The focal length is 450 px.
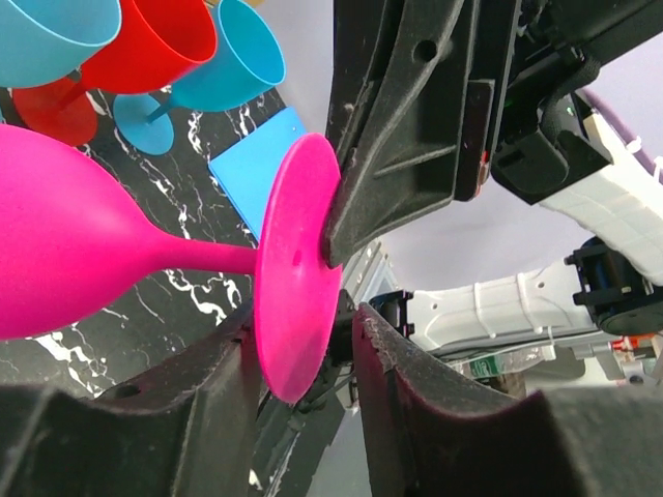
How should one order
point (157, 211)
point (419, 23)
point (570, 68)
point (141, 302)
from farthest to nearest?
point (157, 211)
point (141, 302)
point (570, 68)
point (419, 23)

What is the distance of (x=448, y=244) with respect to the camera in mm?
840

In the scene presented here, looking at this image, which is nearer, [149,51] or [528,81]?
[528,81]

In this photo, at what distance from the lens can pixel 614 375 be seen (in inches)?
35.15

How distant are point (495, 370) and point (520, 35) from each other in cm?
83.2

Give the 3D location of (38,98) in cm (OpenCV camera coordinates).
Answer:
(-25.8, -13.2, 38.2)

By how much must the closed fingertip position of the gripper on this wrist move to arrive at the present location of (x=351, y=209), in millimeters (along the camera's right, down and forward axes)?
(15, -32, -2)

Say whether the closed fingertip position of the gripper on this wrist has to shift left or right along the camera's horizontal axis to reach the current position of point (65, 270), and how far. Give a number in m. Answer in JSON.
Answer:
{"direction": "left", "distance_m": 0.061}

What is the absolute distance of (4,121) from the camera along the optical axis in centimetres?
35.6

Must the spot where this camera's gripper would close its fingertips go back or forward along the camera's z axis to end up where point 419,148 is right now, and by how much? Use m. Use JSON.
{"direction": "forward", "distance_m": 0.031}

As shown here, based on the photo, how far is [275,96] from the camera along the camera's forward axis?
0.720 m

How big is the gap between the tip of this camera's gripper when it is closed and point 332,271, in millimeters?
16

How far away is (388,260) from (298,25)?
1.493ft

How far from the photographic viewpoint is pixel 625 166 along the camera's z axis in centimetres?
30.7

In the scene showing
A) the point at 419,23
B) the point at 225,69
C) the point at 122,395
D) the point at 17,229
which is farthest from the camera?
the point at 225,69

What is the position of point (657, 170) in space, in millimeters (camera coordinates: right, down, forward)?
(246, -59, 346)

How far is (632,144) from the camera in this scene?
325 mm

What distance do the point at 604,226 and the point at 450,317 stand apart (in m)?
0.221

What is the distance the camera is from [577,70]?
0.806 feet

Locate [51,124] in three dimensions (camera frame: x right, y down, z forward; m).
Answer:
(-0.250, -0.110, 0.387)

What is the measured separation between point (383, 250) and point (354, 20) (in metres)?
0.735

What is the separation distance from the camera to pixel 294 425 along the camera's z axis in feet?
1.805

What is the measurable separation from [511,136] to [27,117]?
1.256 ft

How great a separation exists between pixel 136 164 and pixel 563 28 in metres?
0.393

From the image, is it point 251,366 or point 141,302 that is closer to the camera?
point 251,366

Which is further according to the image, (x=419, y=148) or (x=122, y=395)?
(x=419, y=148)

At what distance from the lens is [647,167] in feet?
1.110
